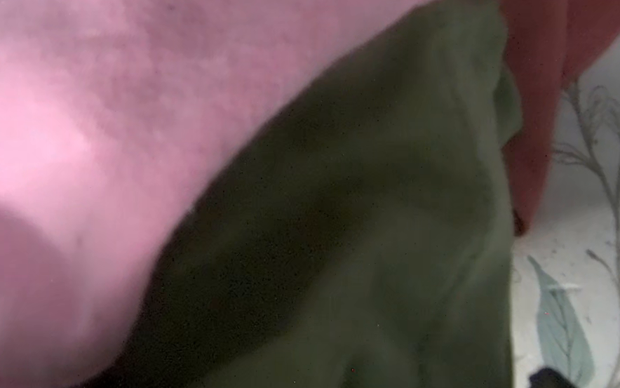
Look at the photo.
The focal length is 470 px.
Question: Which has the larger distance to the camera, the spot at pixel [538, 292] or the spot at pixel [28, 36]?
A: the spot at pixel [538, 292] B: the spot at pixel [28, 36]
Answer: A: the spot at pixel [538, 292]

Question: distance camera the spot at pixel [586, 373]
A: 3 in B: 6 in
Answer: B: 6 in

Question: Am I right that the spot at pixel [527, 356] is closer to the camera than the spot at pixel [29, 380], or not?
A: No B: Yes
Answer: A: No

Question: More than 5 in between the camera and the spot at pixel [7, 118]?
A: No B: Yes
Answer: A: No

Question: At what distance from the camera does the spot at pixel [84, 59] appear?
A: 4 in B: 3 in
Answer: B: 3 in

